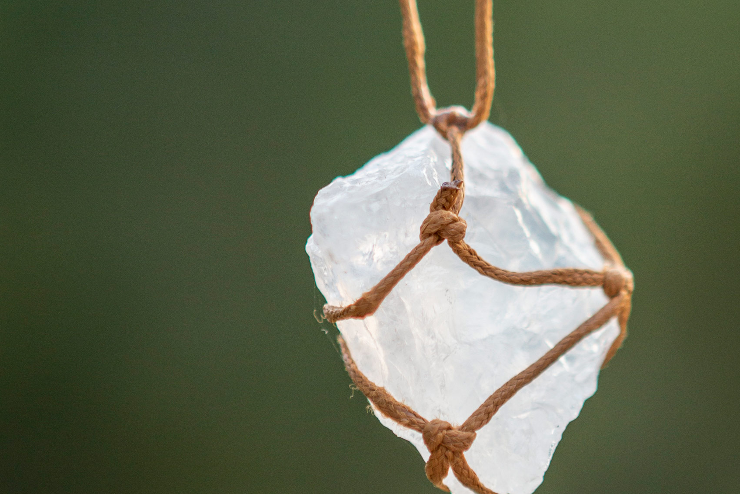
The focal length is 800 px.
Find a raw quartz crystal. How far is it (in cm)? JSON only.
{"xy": [461, 304], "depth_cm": 7.4}
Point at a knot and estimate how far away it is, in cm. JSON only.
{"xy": [446, 436], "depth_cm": 6.8}
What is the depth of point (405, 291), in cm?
7.1
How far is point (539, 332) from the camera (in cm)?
7.7
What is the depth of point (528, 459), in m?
0.074
